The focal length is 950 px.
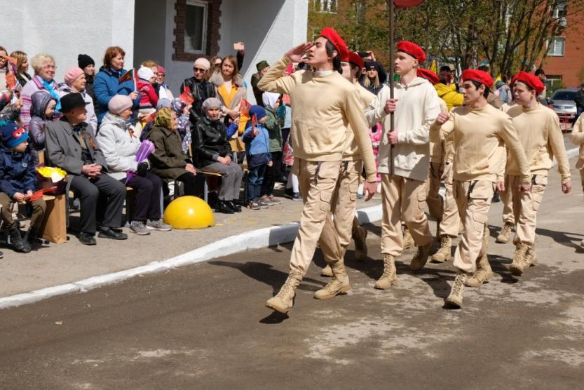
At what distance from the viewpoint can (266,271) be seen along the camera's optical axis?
9.31 meters

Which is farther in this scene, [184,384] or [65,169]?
[65,169]

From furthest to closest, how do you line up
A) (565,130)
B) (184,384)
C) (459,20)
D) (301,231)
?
1. (565,130)
2. (459,20)
3. (301,231)
4. (184,384)

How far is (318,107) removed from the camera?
307 inches

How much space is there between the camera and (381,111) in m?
8.71

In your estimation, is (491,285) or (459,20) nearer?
(491,285)

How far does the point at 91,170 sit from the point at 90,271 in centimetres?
172

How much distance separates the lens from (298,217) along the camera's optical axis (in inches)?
472

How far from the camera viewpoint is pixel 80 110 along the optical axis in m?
10.1

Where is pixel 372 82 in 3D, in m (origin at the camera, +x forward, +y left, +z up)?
(14.04, -1.19, 1.67)

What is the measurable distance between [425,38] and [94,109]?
16104mm

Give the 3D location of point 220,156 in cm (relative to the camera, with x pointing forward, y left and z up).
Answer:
(1238, 93, 51)

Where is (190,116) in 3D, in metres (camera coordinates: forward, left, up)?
(12.49, 1.34, 1.04)

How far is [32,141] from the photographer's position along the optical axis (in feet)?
33.6

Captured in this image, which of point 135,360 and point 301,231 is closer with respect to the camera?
point 135,360

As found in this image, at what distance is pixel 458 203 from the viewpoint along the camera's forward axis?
28.8ft

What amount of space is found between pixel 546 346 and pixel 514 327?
544 millimetres

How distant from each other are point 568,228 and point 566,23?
23.9 m

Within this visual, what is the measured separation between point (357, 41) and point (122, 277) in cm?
2589

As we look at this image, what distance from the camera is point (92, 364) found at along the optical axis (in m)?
6.17

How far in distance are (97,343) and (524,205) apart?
4.85 m

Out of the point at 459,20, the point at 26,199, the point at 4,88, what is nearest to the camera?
the point at 26,199

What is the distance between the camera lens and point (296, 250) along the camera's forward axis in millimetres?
7676
